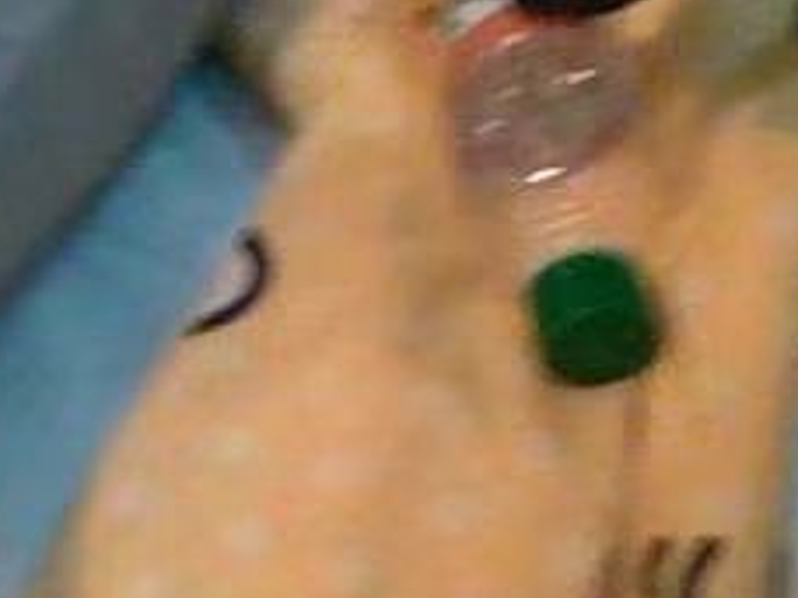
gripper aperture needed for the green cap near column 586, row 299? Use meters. 0.026
